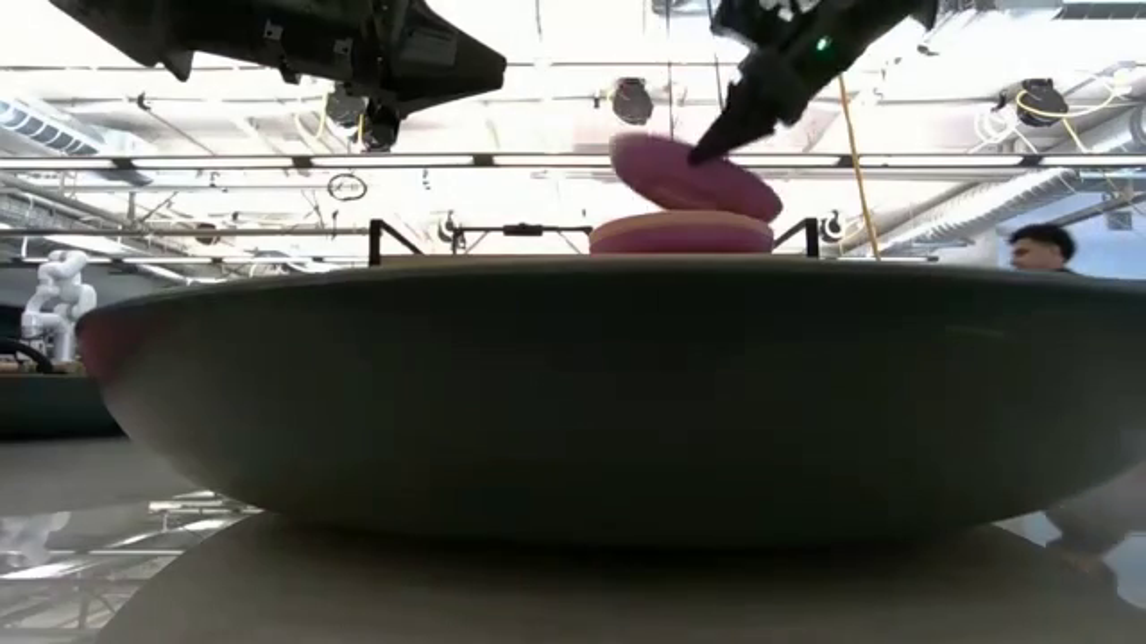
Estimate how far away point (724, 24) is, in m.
0.47
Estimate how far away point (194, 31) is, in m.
0.36
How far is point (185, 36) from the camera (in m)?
0.36
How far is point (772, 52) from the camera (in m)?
0.41
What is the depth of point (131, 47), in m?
0.39
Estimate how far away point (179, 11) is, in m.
0.35
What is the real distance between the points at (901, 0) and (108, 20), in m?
0.55
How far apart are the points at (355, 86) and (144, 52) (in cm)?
14.4
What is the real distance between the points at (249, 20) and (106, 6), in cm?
8.5
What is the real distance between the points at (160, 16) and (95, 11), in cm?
3.9
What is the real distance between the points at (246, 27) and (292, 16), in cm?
3.0
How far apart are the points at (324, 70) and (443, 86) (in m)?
0.08
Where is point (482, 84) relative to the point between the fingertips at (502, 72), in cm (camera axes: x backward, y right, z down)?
-0.5, -1.4, 0.7
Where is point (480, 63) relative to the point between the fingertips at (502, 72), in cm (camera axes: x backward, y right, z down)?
2.0, -1.2, 0.3
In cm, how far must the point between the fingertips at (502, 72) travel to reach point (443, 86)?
4.3
